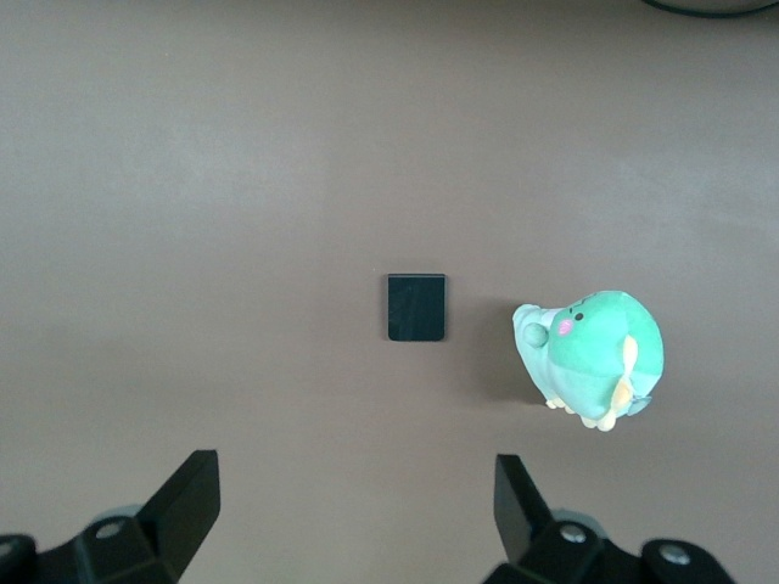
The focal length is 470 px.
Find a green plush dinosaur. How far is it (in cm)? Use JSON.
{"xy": [590, 353], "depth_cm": 43.0}
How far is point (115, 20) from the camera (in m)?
0.577
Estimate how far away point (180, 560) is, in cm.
12.1
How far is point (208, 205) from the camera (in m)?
0.597
